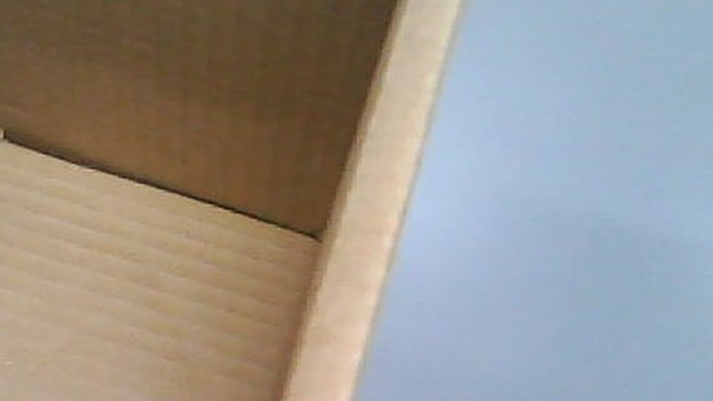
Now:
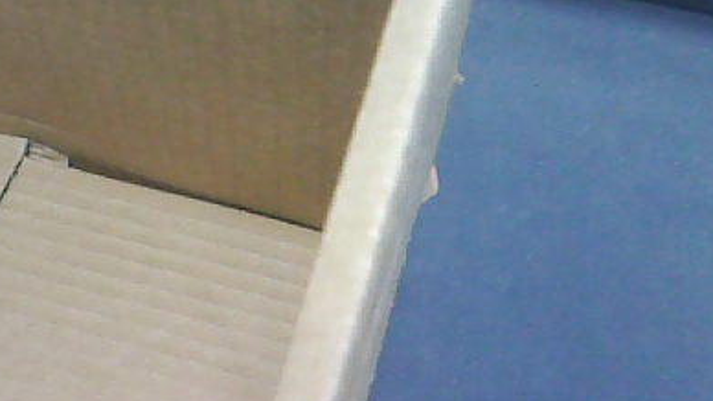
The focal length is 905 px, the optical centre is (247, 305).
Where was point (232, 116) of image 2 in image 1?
[206, 94]
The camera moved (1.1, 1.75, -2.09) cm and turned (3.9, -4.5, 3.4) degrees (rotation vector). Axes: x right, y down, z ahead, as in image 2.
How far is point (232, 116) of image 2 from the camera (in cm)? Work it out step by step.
In image 1: (206, 94)
Lens distortion: small
With the camera's turn undone = (206, 94) rotated by (-3.9, 4.5, -3.4) degrees = (267, 159)
Parallax in y = 159 - 116 = 43 px
Pixels from centre = 159 - 305 = -146 px
Depth = (focal length * move down - pixels from centre * move ahead) / parallax = (905 * 1.75 - (-146) * (-2.09)) / 43 = (1583.75 - 305.14) / 43 = 1278.61 / 43 = 29.7 cm
